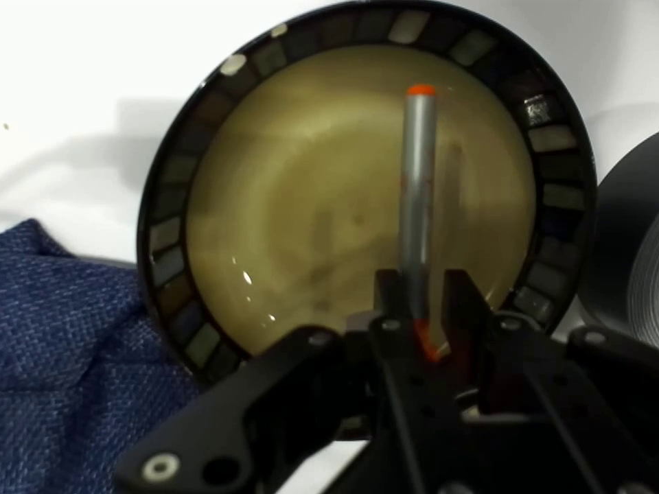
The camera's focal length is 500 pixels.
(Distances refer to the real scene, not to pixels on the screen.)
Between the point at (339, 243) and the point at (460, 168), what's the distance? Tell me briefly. Roughly 7.2 cm.
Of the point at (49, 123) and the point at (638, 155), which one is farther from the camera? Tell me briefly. It would be the point at (638, 155).
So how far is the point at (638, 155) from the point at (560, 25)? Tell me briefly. Best guess: 8.7 cm.
